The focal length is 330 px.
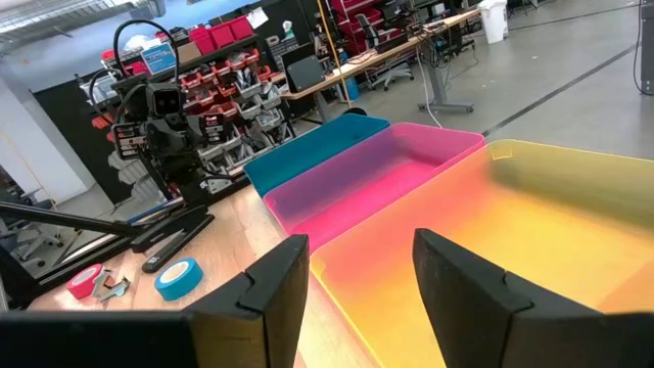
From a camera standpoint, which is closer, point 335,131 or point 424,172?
point 424,172

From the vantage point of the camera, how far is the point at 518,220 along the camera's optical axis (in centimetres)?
34.1

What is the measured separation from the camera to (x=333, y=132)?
726 millimetres

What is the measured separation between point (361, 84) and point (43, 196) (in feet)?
14.934

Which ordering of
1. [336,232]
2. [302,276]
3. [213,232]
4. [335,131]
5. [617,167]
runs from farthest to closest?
[335,131] > [213,232] > [336,232] > [617,167] > [302,276]

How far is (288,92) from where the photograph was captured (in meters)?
2.393

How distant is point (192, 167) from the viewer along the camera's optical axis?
0.723 metres

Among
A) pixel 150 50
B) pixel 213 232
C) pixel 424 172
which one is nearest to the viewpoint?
pixel 424 172

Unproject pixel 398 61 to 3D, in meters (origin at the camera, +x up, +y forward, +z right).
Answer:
(1.887, 5.012, 1.067)

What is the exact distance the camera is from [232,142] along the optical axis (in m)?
2.289

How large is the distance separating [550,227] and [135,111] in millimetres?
634

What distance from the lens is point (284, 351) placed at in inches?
2.87

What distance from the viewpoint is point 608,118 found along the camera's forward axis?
210.8cm

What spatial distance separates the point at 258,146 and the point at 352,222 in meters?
2.088

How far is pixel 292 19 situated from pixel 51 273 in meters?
4.966

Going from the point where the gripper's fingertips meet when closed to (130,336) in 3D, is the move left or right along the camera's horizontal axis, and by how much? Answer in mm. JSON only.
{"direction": "left", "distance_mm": 32}

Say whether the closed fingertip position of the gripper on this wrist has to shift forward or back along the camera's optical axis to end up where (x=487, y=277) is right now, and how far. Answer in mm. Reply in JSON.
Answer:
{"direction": "back", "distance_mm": 39}

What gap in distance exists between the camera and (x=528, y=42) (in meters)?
4.160

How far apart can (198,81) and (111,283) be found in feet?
6.165

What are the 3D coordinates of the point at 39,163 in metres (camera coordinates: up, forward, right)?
(0.277, 4.006, -3.554)

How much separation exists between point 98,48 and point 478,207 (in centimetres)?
508.5

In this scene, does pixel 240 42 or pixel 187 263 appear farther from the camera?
pixel 240 42

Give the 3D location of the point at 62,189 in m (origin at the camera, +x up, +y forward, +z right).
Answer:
(-0.053, 4.193, -3.416)

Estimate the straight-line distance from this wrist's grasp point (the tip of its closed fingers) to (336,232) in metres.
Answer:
0.345

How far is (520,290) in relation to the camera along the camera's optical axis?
6.4cm

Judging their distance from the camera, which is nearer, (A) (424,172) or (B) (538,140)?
(A) (424,172)

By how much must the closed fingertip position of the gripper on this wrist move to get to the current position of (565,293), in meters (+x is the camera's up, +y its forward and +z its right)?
(-0.066, 0.144, 0.174)
